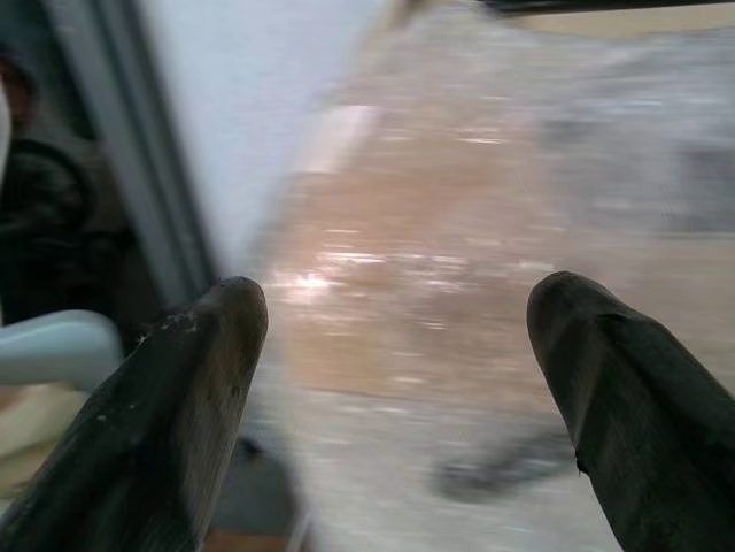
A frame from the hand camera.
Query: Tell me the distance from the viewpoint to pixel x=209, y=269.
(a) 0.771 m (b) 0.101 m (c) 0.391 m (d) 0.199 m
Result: (a) 0.771 m
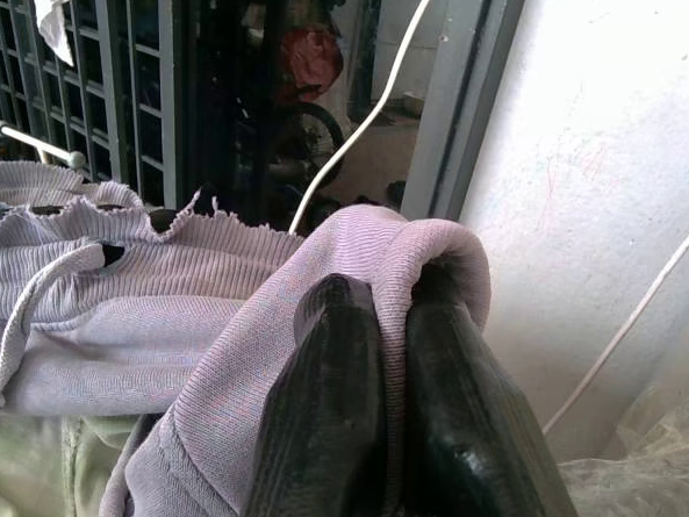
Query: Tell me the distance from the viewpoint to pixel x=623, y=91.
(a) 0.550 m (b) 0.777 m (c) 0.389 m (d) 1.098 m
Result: (a) 0.550 m
